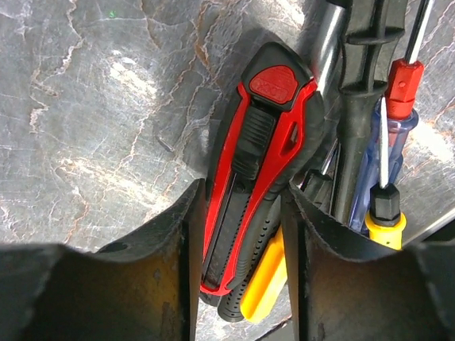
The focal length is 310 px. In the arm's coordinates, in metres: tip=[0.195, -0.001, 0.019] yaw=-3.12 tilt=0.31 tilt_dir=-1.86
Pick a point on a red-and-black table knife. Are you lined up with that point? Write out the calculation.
Red-and-black table knife: pixel (261, 166)
Spot straight below the gripper: (243, 188)
Gap right in the image ≈ 0.006 m
Gap up in the image ≈ 0.021 m
Image right, in the arm's axes = (cos(yaw), sin(yaw)) = (cos(-3.12), sin(-3.12)) = (-1.000, -0.022)
Image up, in the arm's axes = (-sin(yaw), cos(yaw)) = (0.022, -1.000)
Move = gap right · image right + gap up · image up = 0.006 · (-1.000, -0.022) + 0.021 · (0.022, -1.000) = (-0.006, -0.021) m
Goal = tip + move = (0.195, -0.001) + (-0.006, -0.021) = (0.189, -0.022) m
Distance to move = √((-0.006)² + (-0.021)²) = 0.022 m
Lined up (within 0.02 m)? 0.022 ≥ 0.02, so no
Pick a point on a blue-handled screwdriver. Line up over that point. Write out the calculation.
Blue-handled screwdriver: pixel (375, 159)
Spot straight below the gripper: (243, 188)
Gap right in the image ≈ 0.058 m
Gap up in the image ≈ 0.018 m
Image right, in the arm's axes = (cos(yaw), sin(yaw)) = (cos(-3.12), sin(-3.12)) = (-1.000, -0.022)
Image up, in the arm's axes = (-sin(yaw), cos(yaw)) = (0.022, -1.000)
Move = gap right · image right + gap up · image up = 0.058 · (-1.000, -0.022) + 0.018 · (0.022, -1.000) = (-0.058, -0.019) m
Goal = tip + move = (0.195, -0.001) + (-0.058, -0.019) = (0.137, -0.020) m
Distance to move = √((-0.058)² + (-0.019)²) = 0.061 m
Lined up before the move (within 0.02 m)? 0.061 ≥ 0.02, so no
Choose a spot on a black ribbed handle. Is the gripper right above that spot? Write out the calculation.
Black ribbed handle: pixel (376, 31)
Spot straight below the gripper: (243, 188)
Gap right in the image ≈ 0.044 m
Gap up in the image ≈ 0.074 m
Image right, in the arm's axes = (cos(yaw), sin(yaw)) = (cos(-3.12), sin(-3.12)) = (-1.000, -0.022)
Image up, in the arm's axes = (-sin(yaw), cos(yaw)) = (0.022, -1.000)
Move = gap right · image right + gap up · image up = 0.044 · (-1.000, -0.022) + 0.074 · (0.022, -1.000) = (-0.042, -0.075) m
Goal = tip + move = (0.195, -0.001) + (-0.042, -0.075) = (0.153, -0.076) m
Distance to move = √((-0.042)² + (-0.075)²) = 0.086 m
Lined up (within 0.02 m)? 0.086 ≥ 0.02, so no
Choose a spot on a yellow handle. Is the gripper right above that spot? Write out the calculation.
Yellow handle: pixel (261, 288)
Spot straight below the gripper: (243, 188)
Gap right in the image ≈ 0.009 m
Gap up in the image ≈ -0.063 m
Image right, in the arm's axes = (cos(yaw), sin(yaw)) = (cos(-3.12), sin(-3.12)) = (-1.000, -0.022)
Image up, in the arm's axes = (-sin(yaw), cos(yaw)) = (0.022, -1.000)
Move = gap right · image right + gap up · image up = 0.009 · (-1.000, -0.022) + (-0.063) · (0.022, -1.000) = (-0.010, 0.063) m
Goal = tip + move = (0.195, -0.001) + (-0.010, 0.063) = (0.185, 0.062) m
Distance to move = √((-0.010)² + 0.063²) = 0.064 m
Lined up (within 0.02 m)? 0.064 ≥ 0.02, so no
